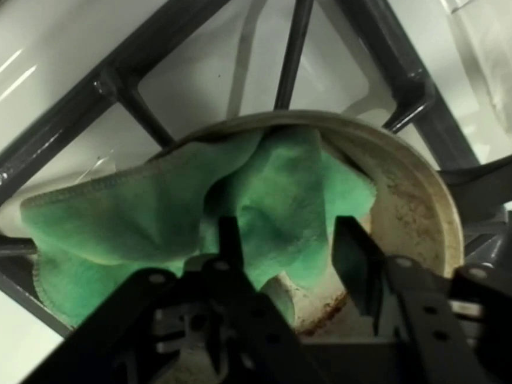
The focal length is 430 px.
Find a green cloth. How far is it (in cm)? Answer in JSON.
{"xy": [129, 221], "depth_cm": 15.2}
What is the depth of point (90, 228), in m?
0.153
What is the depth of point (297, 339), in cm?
8.9
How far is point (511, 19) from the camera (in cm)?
23.3
